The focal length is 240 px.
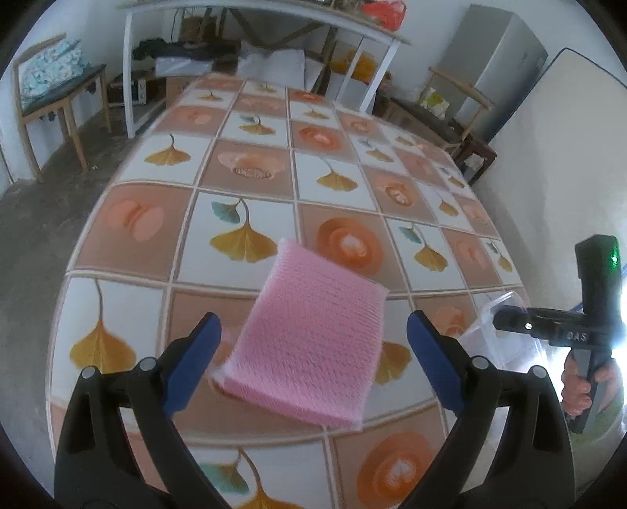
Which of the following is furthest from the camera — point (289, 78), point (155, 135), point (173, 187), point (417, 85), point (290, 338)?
point (417, 85)

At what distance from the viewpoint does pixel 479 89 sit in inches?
49.27

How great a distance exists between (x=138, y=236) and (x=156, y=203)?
38 millimetres

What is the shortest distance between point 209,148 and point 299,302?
21.4 centimetres

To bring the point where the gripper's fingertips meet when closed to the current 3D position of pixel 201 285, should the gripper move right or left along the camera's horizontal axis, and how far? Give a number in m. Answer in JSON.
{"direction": "left", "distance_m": 0.079}

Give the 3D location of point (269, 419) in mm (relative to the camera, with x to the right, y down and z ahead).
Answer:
(-28, 102, 117)

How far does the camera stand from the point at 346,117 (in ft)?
1.423

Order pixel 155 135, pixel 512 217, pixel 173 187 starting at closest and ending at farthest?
pixel 173 187, pixel 155 135, pixel 512 217

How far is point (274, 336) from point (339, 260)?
10.1 cm

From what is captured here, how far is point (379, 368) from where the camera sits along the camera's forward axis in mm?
159

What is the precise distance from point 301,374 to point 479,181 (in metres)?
2.121

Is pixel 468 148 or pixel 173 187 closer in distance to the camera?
pixel 173 187

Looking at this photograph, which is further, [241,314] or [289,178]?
[289,178]

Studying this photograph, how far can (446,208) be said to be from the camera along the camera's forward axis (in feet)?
1.119

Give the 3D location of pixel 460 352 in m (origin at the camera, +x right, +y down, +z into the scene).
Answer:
(0.056, 0.039, 0.074)

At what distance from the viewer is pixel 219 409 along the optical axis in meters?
0.111

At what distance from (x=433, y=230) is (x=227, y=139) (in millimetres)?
289

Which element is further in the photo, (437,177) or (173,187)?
(437,177)

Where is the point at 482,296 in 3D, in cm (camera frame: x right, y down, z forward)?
(20.9, 5.9, 24.6)

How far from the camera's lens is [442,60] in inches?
59.82

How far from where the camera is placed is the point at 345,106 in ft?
1.570

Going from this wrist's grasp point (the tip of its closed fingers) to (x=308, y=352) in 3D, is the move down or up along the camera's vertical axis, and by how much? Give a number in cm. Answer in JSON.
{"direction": "down", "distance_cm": 2.2}

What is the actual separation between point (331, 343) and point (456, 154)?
5.337 ft

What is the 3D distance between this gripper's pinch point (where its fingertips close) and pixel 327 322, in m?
0.014

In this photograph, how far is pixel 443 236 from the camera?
28.9 centimetres

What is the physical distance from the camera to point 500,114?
54.50 inches

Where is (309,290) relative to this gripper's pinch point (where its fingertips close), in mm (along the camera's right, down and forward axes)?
(-3, -10, 17)
